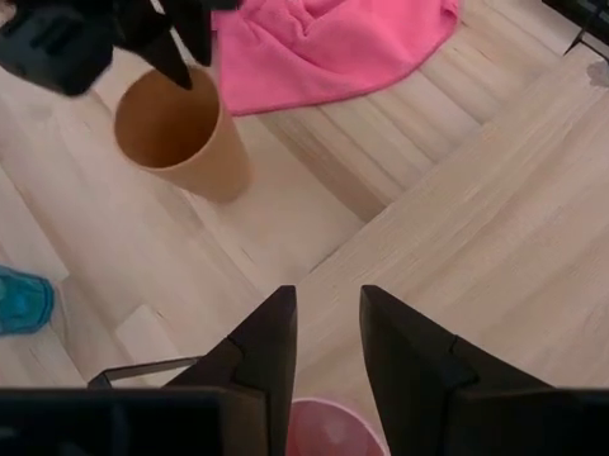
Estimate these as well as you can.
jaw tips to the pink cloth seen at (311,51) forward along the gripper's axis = 13.6 in
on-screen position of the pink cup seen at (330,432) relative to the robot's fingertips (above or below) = below
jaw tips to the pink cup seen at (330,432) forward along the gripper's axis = 5.2 in
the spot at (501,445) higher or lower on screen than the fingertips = lower
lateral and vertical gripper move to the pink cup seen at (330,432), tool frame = right: 0.6 in, down: 7.2 in
